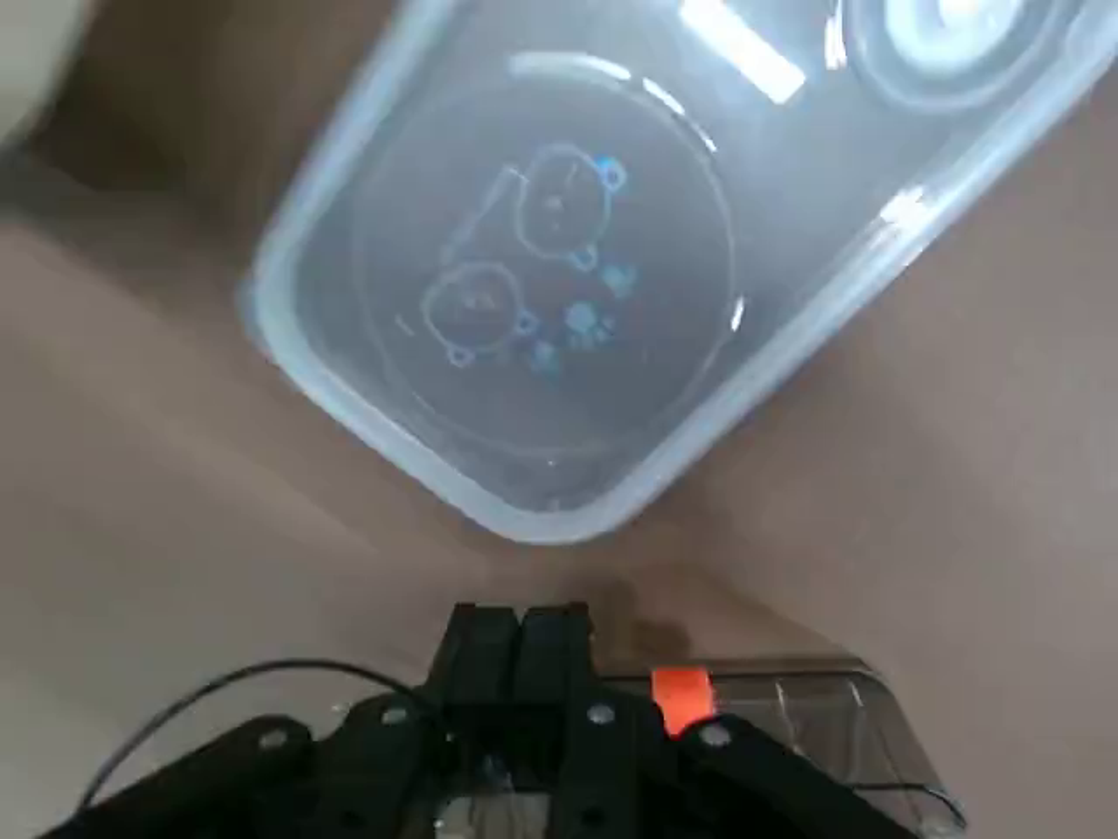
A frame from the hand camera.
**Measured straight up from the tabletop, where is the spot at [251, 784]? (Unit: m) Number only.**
0.101

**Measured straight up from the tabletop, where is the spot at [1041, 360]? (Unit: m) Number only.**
0.000

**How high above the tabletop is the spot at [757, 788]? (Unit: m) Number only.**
0.098

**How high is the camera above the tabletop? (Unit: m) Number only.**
0.160

